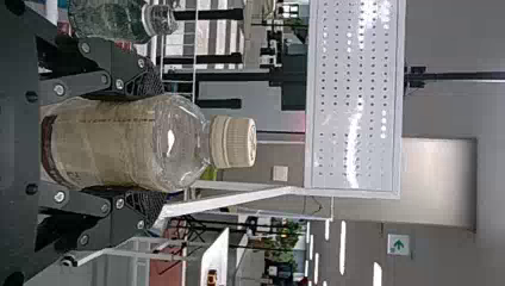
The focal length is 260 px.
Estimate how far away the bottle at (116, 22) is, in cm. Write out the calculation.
Physical size: about 13.6 cm
Edge pixels: (70, 22), (175, 22)
Apparent size = 175 - 70 = 105 px
Depth = focal length * physical size / apparent size = 260 * 13.6 / 105 = 33.7 cm
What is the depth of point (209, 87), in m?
2.350
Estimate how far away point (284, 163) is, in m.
2.172
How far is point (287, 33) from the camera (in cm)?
878.8
